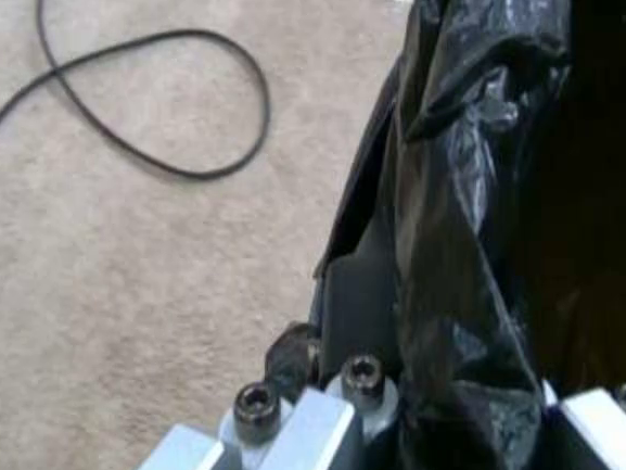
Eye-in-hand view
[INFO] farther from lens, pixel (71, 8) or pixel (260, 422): Pixel (71, 8).
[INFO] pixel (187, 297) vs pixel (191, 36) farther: Pixel (191, 36).
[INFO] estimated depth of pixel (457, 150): 9 centimeters.
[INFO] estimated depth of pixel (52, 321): 54 centimeters.
